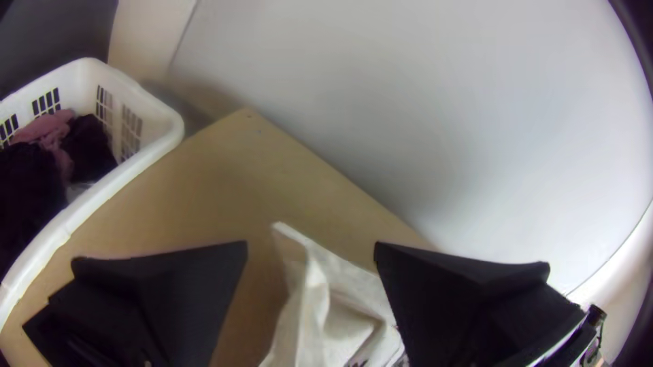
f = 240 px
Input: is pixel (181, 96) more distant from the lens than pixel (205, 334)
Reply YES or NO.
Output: YES.
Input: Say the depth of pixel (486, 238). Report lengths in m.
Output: 0.527 m.
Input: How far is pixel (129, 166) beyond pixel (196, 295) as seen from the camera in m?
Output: 0.145 m.
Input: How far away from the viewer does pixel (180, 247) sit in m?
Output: 0.209 m.
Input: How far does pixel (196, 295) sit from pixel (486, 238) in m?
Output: 0.726 m.
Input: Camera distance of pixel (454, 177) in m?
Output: 0.484 m.
